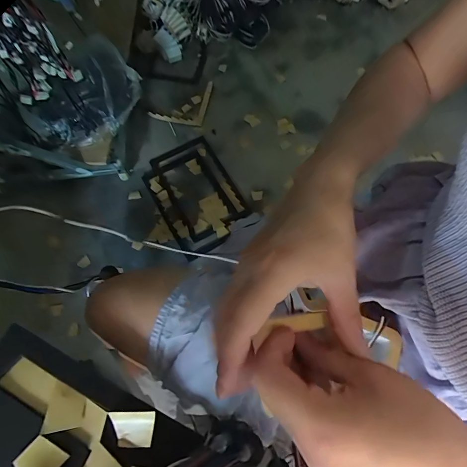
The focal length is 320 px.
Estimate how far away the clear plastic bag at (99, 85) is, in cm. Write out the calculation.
Edges: (118, 51), (48, 141)
Real size ~ 31.5 cm
Apparent size = sqrt((118 - 48)**2 + (141 - 51)**2) = 114 px
Distance = focal length * real size / apparent size = 320 * 31.5 / 114 = 88.4 cm
